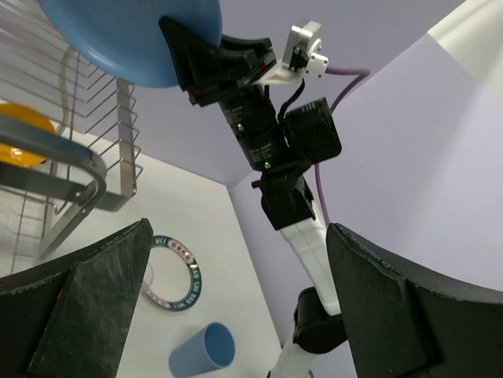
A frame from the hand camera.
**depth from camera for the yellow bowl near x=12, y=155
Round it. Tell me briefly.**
Maybe 57 centimeters.

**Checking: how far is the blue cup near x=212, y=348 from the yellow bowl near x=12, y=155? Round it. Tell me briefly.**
Roughly 55 centimeters in a straight line.

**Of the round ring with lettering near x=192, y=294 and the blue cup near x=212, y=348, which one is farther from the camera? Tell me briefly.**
the round ring with lettering

